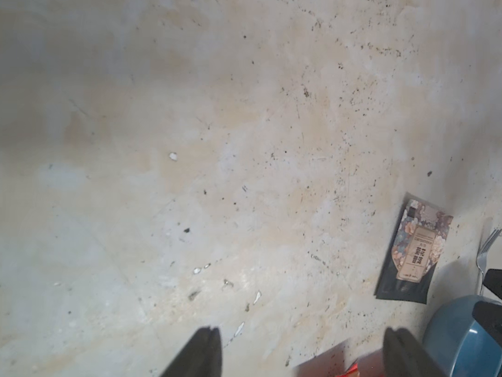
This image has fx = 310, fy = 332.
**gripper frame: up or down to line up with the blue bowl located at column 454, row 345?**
Down.

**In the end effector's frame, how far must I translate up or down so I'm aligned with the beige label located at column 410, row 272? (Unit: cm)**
12.9 centimetres down.

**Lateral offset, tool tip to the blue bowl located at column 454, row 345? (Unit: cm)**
15.4 centimetres to the right.

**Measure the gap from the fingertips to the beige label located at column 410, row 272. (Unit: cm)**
22.8 centimetres.

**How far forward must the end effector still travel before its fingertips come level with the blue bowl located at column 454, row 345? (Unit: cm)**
12.9 centimetres.

